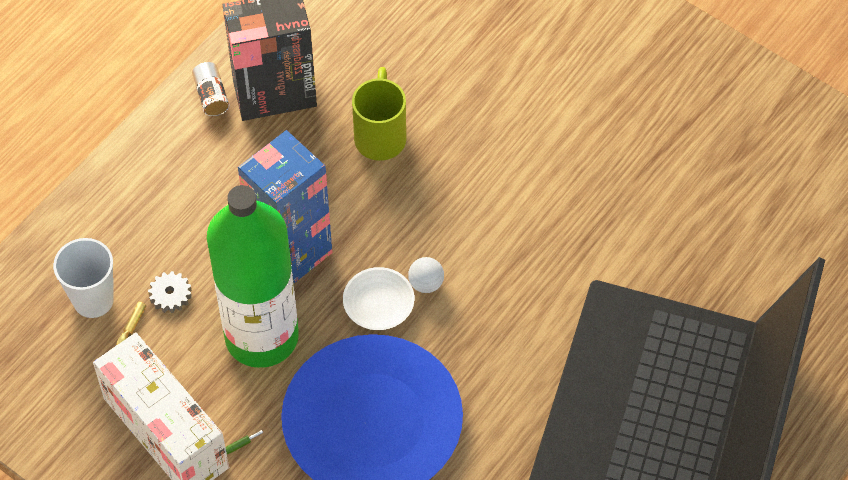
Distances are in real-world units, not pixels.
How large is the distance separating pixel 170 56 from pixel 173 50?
0.013m

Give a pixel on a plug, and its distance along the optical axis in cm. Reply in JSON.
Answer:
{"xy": [241, 442], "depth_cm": 245.2}

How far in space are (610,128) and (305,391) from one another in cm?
52.5

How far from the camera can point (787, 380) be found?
2.290 m

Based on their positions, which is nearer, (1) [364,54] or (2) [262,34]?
(2) [262,34]

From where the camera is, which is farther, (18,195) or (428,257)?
(18,195)

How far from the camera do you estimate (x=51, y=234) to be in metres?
2.604

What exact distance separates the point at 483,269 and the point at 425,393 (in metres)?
0.184

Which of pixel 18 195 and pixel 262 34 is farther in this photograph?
pixel 18 195

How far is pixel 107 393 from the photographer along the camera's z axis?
245.0 centimetres

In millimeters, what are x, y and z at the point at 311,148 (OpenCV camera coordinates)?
(-140, -114, 2665)

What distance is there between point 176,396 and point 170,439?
5.3 centimetres

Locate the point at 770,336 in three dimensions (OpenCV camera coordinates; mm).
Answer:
(393, 110, 2431)

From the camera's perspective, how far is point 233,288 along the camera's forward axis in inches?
92.62

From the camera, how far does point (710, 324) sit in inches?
99.35

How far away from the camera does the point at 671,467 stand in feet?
7.975

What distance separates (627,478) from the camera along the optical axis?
7.953ft

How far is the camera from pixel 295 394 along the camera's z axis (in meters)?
2.476
